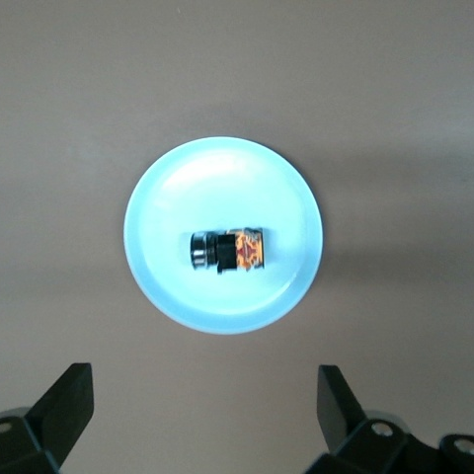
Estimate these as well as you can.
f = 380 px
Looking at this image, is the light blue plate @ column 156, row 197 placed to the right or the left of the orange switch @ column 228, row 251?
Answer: Left.
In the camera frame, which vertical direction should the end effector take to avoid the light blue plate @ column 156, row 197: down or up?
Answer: Down.
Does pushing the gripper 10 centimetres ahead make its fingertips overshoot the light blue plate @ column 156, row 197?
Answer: No.
